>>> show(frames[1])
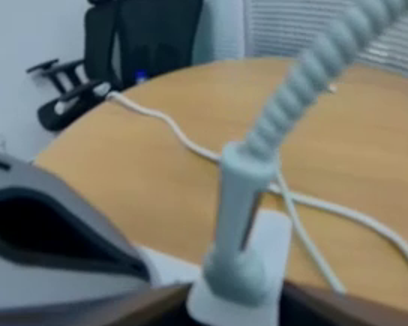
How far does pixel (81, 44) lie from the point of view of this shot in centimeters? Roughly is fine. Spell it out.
one hundred forty-nine centimetres

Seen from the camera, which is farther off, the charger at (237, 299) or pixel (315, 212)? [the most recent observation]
pixel (315, 212)

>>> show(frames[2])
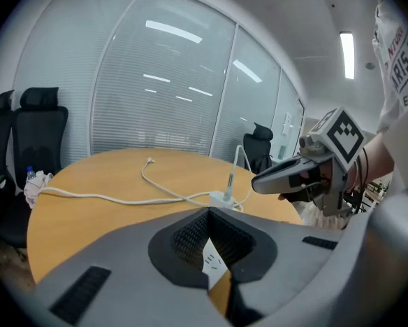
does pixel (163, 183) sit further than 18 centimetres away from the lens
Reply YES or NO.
YES

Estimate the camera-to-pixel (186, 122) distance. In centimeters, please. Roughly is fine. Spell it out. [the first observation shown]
thirty-five centimetres

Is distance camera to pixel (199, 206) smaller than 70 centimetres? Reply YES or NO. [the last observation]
YES

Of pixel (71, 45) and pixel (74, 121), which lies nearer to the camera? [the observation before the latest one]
pixel (74, 121)

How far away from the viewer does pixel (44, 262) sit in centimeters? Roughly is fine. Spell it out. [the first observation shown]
nine centimetres

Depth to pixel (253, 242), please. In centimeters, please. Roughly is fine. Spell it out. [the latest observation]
five centimetres

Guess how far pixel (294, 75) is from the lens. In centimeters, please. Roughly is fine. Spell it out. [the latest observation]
one hundred thirty-three centimetres

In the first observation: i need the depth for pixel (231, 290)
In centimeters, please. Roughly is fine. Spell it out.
seven centimetres

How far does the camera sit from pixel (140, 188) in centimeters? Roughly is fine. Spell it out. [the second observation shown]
thirty centimetres

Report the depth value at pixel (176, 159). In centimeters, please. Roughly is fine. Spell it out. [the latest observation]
sixty-five centimetres

